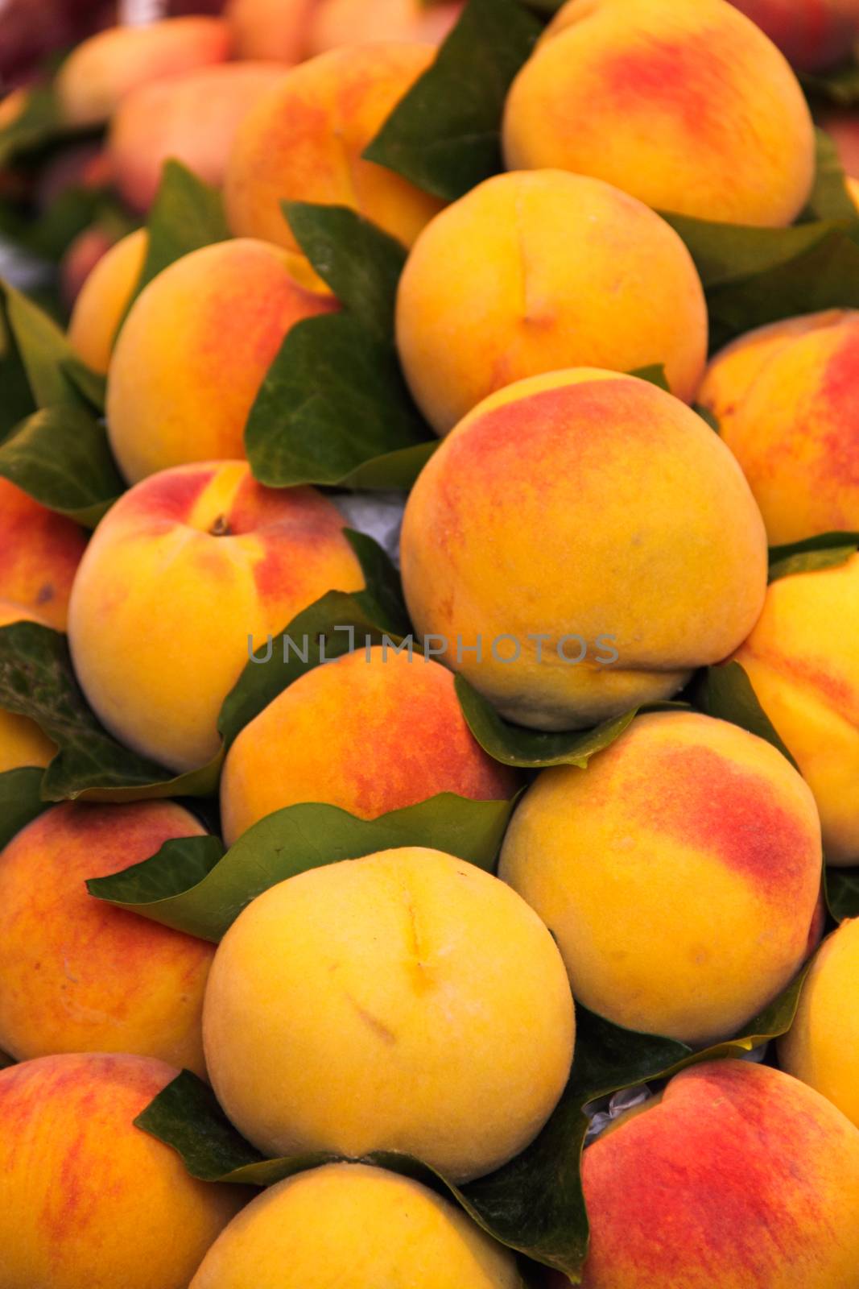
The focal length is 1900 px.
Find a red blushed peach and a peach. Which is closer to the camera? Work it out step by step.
Red blushed peach: pixel (193, 598), depth ≈ 43.0 cm
Peach: pixel (389, 1015), depth ≈ 35.9 cm
Comparison: 35.9 < 43.0
Closer: peach
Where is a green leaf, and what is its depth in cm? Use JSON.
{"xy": [291, 851], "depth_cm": 39.3}
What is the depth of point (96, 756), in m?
0.443
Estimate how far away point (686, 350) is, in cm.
46.2
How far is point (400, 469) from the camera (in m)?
0.464
